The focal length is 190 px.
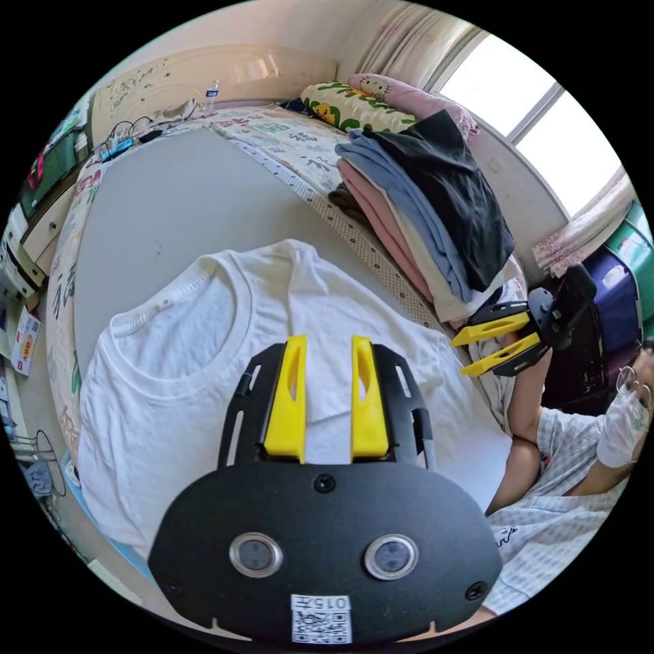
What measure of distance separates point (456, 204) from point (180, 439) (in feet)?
1.54

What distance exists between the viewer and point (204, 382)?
0.16 metres

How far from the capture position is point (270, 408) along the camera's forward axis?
0.07 metres

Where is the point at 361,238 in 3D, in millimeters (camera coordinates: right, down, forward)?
(55, -167, 310)

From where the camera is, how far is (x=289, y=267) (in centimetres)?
22.6

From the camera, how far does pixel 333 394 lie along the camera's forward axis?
19.5 cm

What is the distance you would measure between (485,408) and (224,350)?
1.339 feet

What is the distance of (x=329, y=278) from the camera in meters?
0.24

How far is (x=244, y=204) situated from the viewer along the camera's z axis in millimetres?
262

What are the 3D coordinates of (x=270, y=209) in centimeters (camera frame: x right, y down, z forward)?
(-10.1, -20.7, 27.2)

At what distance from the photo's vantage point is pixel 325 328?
0.22 m

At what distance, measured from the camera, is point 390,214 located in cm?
27.7

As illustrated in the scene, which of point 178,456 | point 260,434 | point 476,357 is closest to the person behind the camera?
point 260,434

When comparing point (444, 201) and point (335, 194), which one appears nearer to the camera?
point (444, 201)

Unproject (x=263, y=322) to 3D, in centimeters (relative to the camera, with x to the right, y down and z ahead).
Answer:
(-7.2, -1.1, 19.7)

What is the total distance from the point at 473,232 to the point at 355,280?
0.23 metres

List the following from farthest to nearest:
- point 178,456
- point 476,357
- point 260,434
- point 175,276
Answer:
point 476,357 → point 175,276 → point 178,456 → point 260,434

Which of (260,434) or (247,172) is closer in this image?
(260,434)

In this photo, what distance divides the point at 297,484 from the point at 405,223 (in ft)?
1.14

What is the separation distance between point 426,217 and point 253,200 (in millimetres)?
292

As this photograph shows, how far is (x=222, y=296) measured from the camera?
190 millimetres

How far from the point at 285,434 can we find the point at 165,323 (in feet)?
0.63

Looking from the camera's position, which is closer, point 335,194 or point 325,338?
point 325,338
